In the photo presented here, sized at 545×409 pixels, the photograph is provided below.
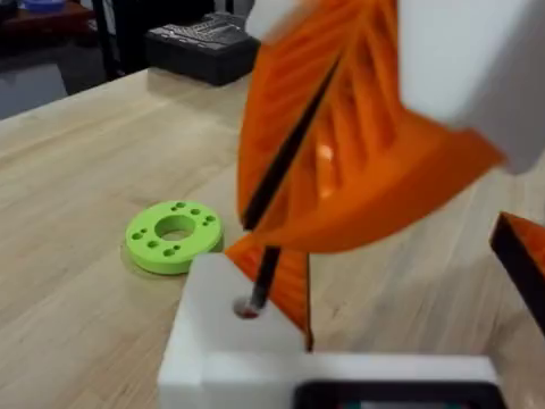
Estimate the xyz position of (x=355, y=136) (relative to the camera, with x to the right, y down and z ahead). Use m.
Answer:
(0.022, -0.018, 0.109)

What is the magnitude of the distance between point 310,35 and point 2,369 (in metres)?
0.316

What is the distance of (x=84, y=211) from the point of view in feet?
1.468

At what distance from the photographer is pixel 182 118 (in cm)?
62.7

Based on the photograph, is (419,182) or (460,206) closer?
(419,182)

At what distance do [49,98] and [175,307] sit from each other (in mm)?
1431

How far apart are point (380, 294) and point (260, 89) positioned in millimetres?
278

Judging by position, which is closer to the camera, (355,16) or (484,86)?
(484,86)

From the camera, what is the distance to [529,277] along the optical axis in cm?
11.5

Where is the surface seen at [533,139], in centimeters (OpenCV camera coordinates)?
(6.2, -1.5, 9.4)

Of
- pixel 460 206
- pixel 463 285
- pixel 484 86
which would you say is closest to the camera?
pixel 484 86

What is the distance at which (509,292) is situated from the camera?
37.6 cm

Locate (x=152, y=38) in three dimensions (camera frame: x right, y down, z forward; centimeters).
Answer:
(-21.0, -29.4, 75.2)

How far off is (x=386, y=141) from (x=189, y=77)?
0.707 m

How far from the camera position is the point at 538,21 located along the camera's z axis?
0.074 meters

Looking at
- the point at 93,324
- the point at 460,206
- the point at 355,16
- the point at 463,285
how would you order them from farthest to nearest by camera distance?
the point at 460,206
the point at 463,285
the point at 93,324
the point at 355,16

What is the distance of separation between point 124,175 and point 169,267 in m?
0.182

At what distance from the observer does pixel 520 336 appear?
33.9cm

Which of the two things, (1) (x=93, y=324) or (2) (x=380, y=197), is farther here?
(1) (x=93, y=324)

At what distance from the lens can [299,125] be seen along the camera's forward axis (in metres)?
0.127

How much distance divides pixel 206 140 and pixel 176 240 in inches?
8.08

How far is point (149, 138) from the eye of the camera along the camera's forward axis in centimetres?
57.6

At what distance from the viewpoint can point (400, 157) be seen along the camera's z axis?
0.093 meters
